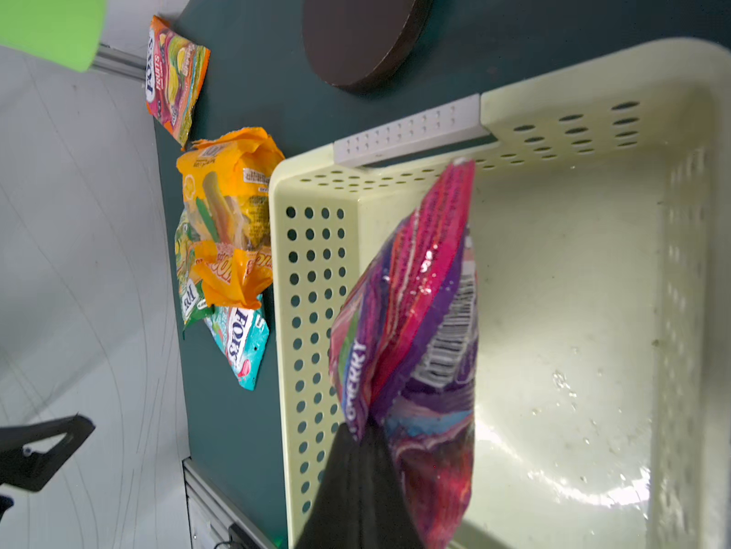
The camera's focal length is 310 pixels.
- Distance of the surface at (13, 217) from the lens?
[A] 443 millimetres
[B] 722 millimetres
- [A]
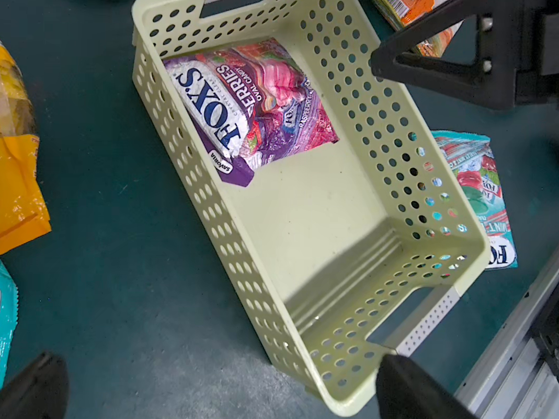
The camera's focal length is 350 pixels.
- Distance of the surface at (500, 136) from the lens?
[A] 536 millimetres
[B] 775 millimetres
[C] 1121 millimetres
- [A]
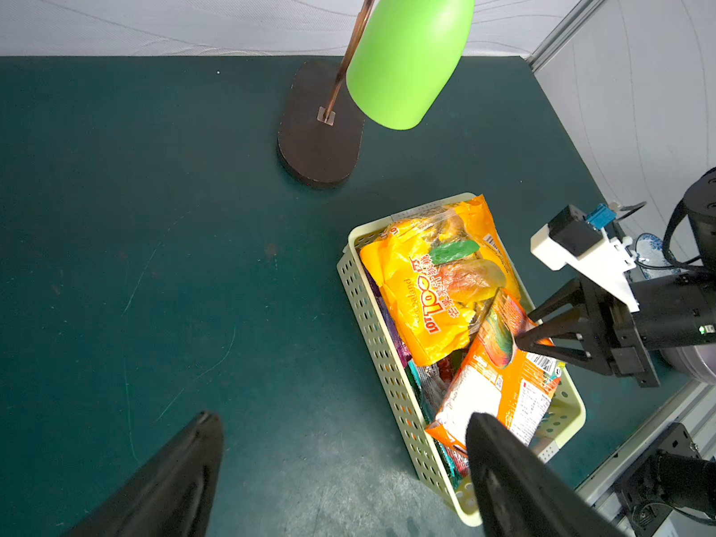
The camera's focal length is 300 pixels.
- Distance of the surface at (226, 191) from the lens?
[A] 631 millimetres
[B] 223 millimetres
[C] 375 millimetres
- [C]
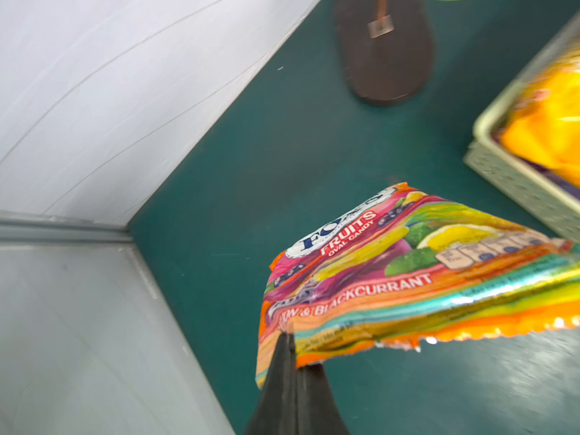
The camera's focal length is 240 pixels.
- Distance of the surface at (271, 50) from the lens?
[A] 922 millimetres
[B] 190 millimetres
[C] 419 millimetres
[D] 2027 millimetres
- [C]
